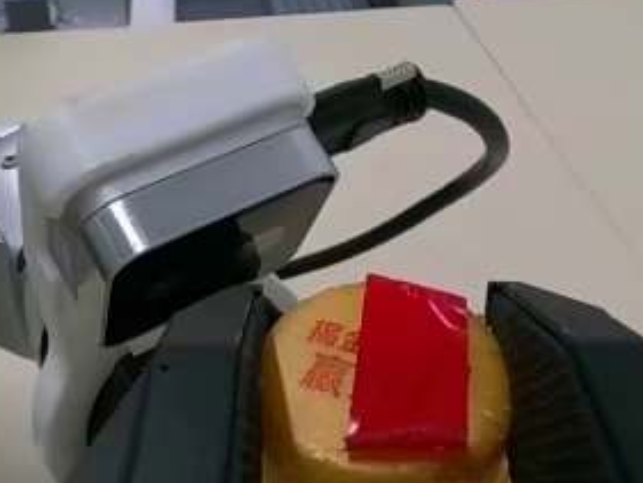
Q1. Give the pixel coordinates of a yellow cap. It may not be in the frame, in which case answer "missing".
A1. (x=371, y=465)

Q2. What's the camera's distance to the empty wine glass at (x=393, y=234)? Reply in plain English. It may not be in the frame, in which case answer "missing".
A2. missing

